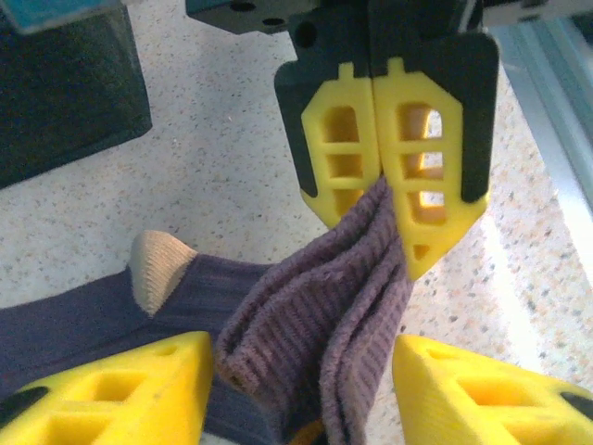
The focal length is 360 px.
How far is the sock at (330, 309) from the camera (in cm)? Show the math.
Actual size ≈ 4.0 cm
Edges: (255, 286), (394, 330)
Size in the image = √((394 − 255)² + (330 − 286)²) = 146 px
Distance = focal length × actual size / size in the image = 360 × 4.0 / 146 = 9.9 cm
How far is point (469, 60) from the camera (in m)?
0.073
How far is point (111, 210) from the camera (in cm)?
24.7
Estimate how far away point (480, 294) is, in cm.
18.1
